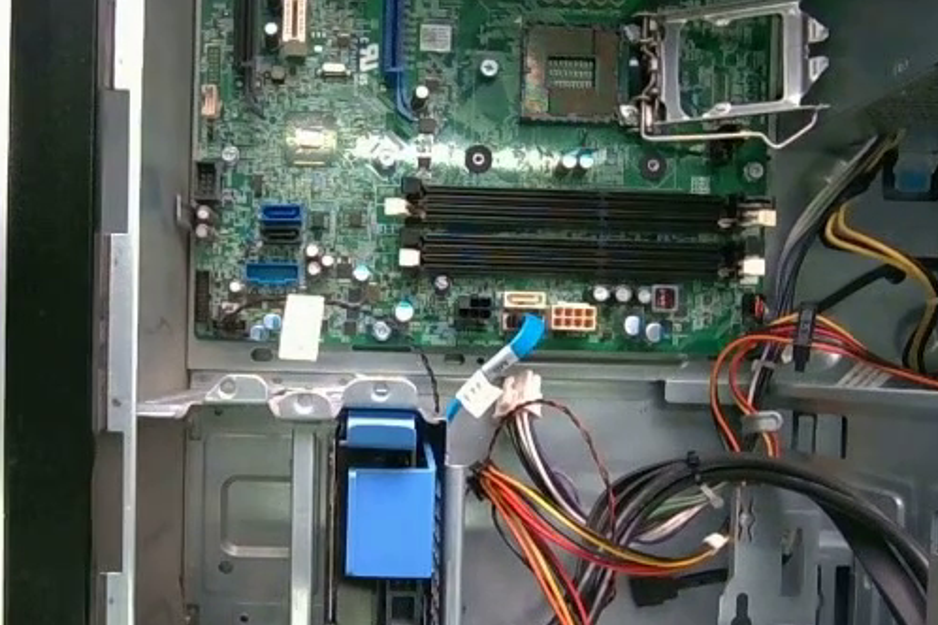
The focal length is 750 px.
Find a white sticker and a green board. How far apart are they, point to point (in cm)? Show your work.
White sticker: pixel (306, 311), depth ≈ 25.8 cm
Green board: pixel (326, 144), depth ≈ 31.7 cm
Offset in the image plane ≈ 7.7 cm
Depth offset = 31.7 − 25.8 = 5.9 cm
Distance = √(offset in the image plane² + depth offset²) = √(7.7² + 5.9²) = 9.7 cm
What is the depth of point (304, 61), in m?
0.316
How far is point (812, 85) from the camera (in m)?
0.295
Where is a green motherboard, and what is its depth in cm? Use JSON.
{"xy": [422, 160], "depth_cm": 31.7}
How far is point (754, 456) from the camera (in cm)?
27.2
